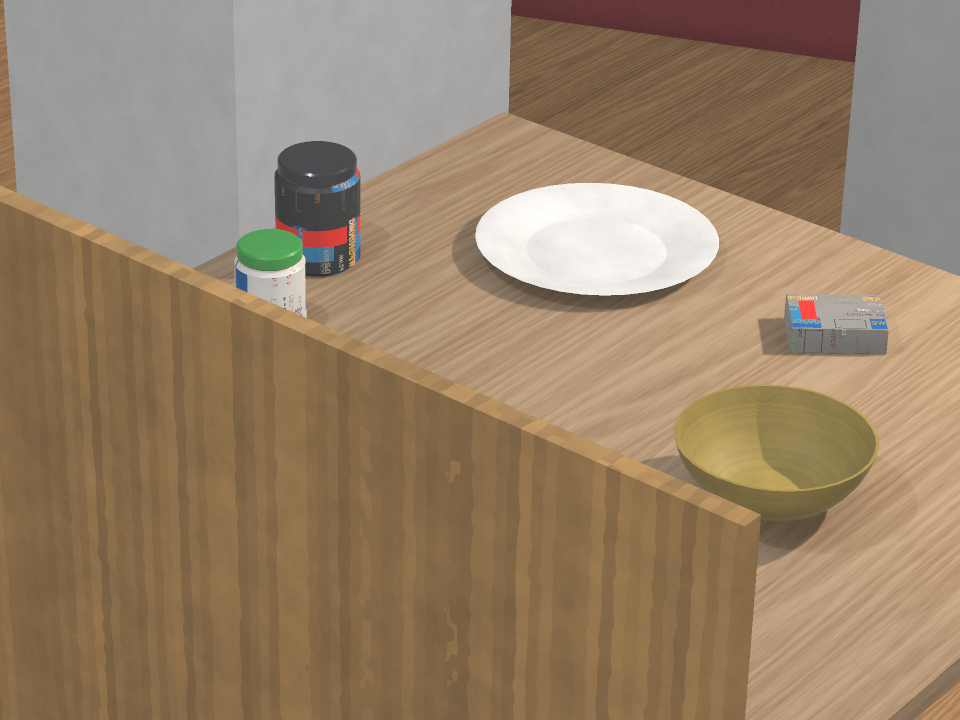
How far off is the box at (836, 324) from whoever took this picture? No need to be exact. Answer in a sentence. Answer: In camera coordinates, the box at (836, 324) has a depth of 2.8 metres.
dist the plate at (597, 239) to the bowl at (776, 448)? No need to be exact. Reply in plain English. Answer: Straight-line distance, the plate at (597, 239) to the bowl at (776, 448): 0.5 metres.
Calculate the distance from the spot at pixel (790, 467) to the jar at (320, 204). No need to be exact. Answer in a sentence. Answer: The actual distance between the spot at pixel (790, 467) and the jar at (320, 204) is close to 0.6 metres.
